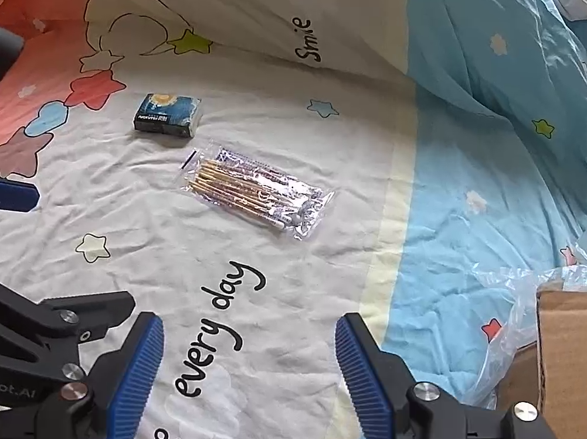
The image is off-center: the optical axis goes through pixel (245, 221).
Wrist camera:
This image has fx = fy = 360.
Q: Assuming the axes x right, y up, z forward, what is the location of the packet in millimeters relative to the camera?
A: (-83, 117, 346)
